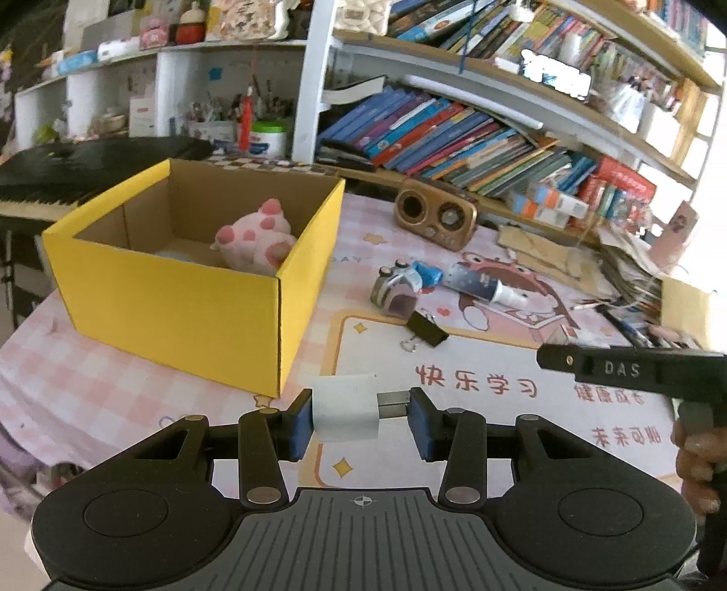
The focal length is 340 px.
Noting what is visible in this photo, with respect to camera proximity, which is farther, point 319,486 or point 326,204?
point 326,204

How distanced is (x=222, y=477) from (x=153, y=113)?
2.883 ft

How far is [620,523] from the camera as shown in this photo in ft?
0.133

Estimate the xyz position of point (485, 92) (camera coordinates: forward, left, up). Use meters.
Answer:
(0.622, -0.275, 0.507)

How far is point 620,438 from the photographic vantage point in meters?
0.280

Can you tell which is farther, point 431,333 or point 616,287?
point 616,287

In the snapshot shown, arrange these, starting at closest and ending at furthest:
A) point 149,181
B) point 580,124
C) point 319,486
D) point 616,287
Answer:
point 319,486, point 149,181, point 616,287, point 580,124

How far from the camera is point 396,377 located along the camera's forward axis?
12.01 inches

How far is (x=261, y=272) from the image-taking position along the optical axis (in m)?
0.320

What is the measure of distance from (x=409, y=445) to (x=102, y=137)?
1.131 metres

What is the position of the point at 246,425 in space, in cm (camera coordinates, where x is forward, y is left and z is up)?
(8.9, 3.4, -3.2)

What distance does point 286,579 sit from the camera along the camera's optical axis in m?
0.039

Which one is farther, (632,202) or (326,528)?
(632,202)

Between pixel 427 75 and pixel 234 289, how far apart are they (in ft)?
2.397

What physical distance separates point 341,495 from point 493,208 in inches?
27.85

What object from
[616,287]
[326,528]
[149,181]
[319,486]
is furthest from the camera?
[616,287]

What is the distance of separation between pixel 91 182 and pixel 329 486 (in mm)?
717

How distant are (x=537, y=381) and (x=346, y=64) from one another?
84.0 centimetres

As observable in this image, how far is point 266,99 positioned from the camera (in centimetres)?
71.9

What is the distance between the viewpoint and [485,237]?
2.002 ft

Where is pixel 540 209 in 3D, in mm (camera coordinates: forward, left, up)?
(647, -384, 228)

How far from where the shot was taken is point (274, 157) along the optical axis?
0.685m

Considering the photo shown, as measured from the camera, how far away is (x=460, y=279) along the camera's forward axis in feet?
1.375
